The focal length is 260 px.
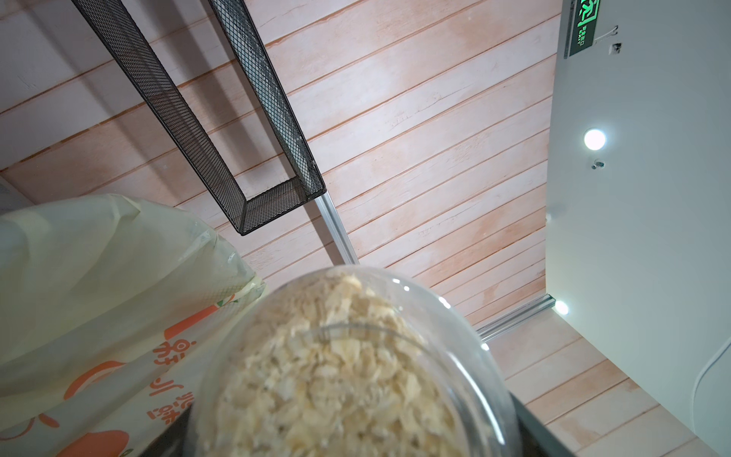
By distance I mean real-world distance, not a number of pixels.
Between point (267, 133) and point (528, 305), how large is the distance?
94.1cm

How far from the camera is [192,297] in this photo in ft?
0.628

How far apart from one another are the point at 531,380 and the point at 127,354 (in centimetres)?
91.8

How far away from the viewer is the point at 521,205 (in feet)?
2.333

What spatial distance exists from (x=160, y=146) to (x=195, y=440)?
0.441 m

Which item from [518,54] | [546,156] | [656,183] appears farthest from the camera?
[656,183]

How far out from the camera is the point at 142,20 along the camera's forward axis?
0.308 meters

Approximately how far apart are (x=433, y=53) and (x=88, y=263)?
514mm

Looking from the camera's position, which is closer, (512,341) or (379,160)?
(379,160)

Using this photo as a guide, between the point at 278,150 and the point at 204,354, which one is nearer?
the point at 204,354

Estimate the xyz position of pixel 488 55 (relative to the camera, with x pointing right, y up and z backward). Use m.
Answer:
(0.230, 0.302, -0.492)

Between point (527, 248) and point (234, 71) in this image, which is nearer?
point (234, 71)

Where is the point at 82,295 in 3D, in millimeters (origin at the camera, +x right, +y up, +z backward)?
(-165, -37, -143)

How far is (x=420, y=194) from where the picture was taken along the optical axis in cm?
58.7

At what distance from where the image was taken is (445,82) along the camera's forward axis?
1.599 feet

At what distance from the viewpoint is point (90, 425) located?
19.8cm

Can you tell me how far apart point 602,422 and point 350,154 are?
863 mm

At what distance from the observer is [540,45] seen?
52.0 cm

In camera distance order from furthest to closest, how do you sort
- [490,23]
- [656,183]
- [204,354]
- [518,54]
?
1. [656,183]
2. [518,54]
3. [490,23]
4. [204,354]

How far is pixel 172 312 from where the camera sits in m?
0.189

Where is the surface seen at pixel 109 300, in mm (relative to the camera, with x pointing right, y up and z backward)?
(-162, -43, -155)

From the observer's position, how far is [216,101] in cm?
38.4

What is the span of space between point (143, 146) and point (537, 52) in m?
0.716
